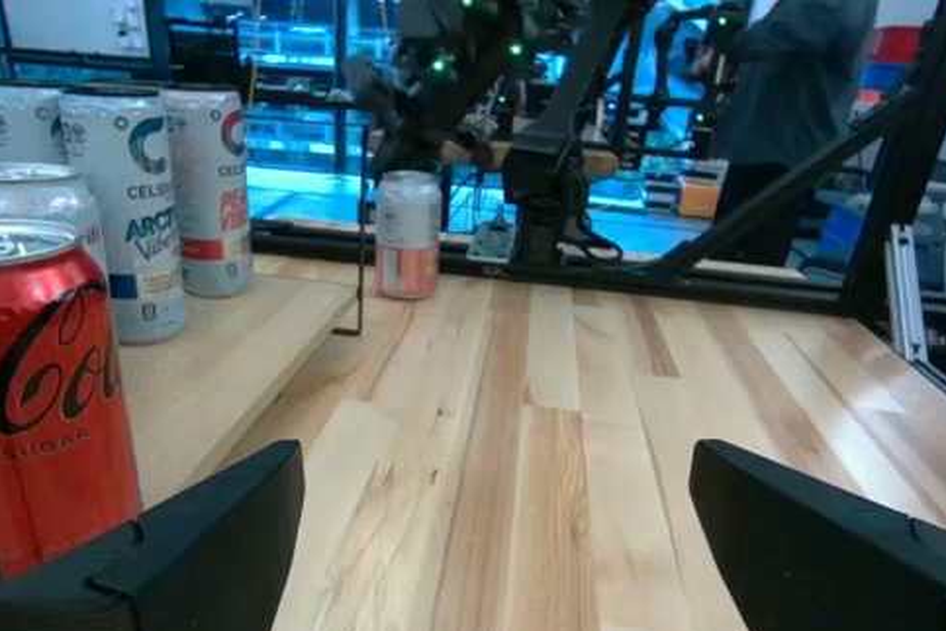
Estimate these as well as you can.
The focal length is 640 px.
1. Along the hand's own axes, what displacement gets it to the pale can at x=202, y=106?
In gripper coordinates, the offset from the fingertips to the pale can at x=202, y=106 is 17.2 cm left, 7.0 cm up and 36.0 cm forward.
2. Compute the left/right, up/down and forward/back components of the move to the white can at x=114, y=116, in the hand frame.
Relative to the gripper's fingertips, the white can at x=114, y=116 is positioned 19.8 cm left, 6.3 cm up and 29.0 cm forward.
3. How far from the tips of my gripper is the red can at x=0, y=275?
Measured from the fingertips, the red can at x=0, y=275 is 17.4 cm away.
